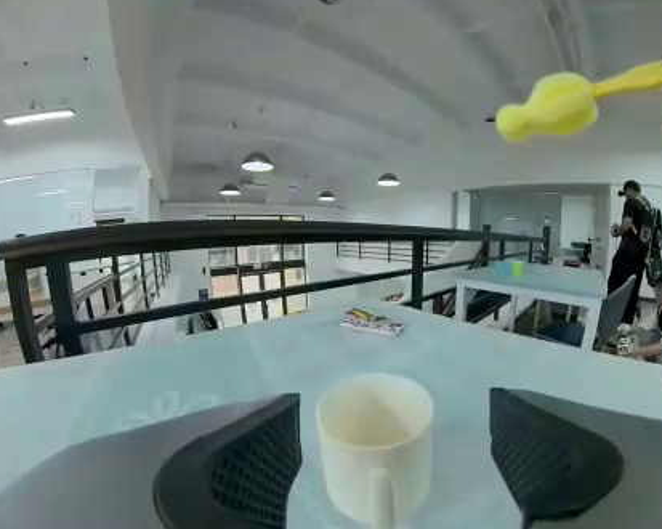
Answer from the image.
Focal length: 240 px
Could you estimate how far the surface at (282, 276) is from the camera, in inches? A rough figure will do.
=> ~321 in
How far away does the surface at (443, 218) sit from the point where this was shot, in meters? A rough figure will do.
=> ~5.65 m
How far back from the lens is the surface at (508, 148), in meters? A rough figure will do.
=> ~3.97 m
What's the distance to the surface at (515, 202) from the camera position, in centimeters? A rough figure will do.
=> ~453 cm
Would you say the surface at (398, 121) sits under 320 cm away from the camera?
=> No
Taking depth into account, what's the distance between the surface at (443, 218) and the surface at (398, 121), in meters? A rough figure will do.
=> ~2.62 m
